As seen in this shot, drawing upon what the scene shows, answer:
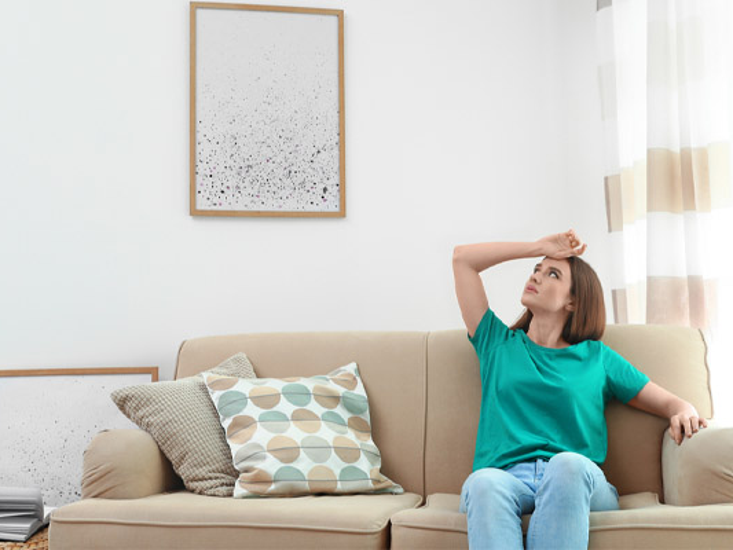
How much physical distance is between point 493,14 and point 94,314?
1.96m

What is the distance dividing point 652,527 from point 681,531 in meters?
0.06

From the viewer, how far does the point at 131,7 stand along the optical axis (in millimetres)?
2937

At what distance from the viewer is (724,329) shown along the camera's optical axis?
7.70ft

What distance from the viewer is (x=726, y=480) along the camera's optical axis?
5.68 ft

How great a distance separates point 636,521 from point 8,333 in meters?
2.24

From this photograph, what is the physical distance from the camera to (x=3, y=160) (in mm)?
2840

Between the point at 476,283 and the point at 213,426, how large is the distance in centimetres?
86

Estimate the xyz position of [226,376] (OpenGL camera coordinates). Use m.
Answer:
(-0.42, -0.30, -2.30)

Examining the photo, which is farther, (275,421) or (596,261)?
(596,261)

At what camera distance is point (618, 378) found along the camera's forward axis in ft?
6.82

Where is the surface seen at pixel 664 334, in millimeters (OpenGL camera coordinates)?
(875, -176, -2248)

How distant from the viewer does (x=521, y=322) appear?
7.44 feet

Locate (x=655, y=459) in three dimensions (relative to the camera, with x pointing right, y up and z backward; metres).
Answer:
(0.78, -0.50, -2.08)

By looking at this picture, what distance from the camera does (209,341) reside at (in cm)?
248

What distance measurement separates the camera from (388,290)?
116 inches

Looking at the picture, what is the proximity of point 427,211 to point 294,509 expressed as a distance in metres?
1.48

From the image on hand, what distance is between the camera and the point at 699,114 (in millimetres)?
2419

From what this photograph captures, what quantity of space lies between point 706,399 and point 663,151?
2.73 ft

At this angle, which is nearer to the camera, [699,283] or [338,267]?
[699,283]
